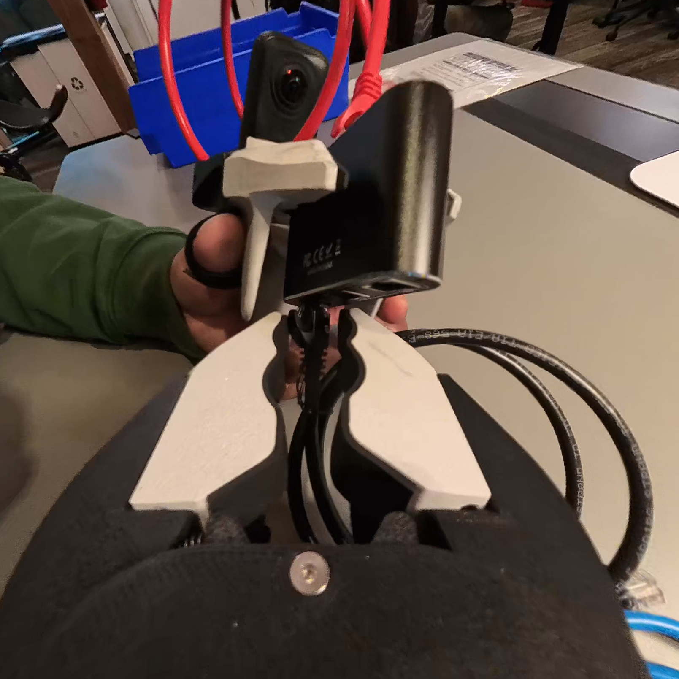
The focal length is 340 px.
<question>distance camera the spot at <37, 445>
(Unit: mm)</question>
<answer>Approximately 221mm.</answer>
<question>Farther one, the spot at <487, 66> or the spot at <604, 486>?</question>
<answer>The spot at <487, 66> sits farther back.</answer>
<question>Please report the distance between the lens and the spot at <487, 244>. (Unit: mm)</question>
<answer>Its depth is about 294mm.</answer>
<question>How far away does the spot at <17, 49> sit from the point where this was shot? (Unit: mm)</question>
<answer>I'd say 2557mm.</answer>
<question>quick q: the spot at <572, 495> farther from cam than the spot at <228, 620>? Yes or no?</question>
<answer>yes</answer>
<question>What's the distance between the spot at <604, 486> and the spot at <572, 495>? (Unit: mm)</question>
<answer>Just about 62mm.</answer>
<question>Please estimate how far the spot at <487, 244> lies from the spot at <17, 49>. (Unit: mm)</question>
<answer>4204mm or so.</answer>
<question>Estimate the real-world distance between the spot at <228, 620> and the spot at <37, 445>. (Unit: mm)</question>
<answer>Best guess: 265mm.</answer>
